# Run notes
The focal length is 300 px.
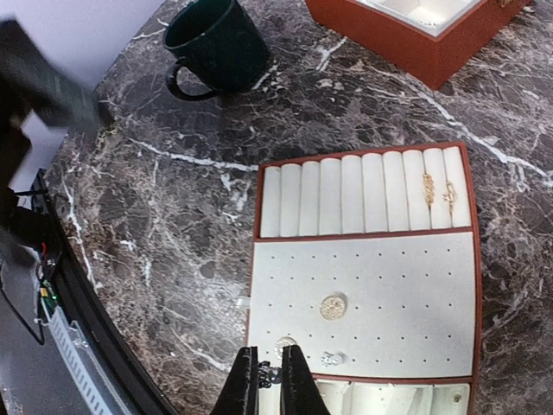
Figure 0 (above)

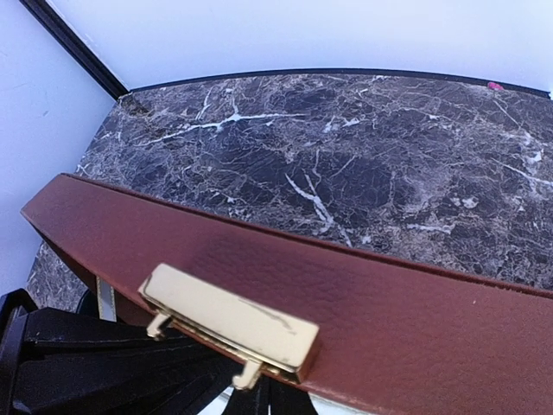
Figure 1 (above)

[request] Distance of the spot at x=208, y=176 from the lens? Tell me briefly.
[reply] Depth: 14in.
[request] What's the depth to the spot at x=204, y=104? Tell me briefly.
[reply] Maybe 17in.
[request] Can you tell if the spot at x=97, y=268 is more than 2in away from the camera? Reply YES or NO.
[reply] YES
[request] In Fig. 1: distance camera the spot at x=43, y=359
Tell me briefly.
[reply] Somewhere near 3in.
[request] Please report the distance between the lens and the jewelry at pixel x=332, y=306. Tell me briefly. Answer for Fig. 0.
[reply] Its depth is about 7in.
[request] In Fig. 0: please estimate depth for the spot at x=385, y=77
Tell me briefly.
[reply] Looks like 9in.
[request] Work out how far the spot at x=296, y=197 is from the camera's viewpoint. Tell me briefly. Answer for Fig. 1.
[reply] Its depth is about 12in.
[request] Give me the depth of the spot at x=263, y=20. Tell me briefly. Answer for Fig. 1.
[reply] 14in or so.
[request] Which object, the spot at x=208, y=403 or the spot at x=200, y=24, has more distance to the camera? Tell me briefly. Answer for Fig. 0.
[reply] I think the spot at x=200, y=24.
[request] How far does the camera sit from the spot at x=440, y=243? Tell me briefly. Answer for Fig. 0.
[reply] It's roughly 6in from the lens.
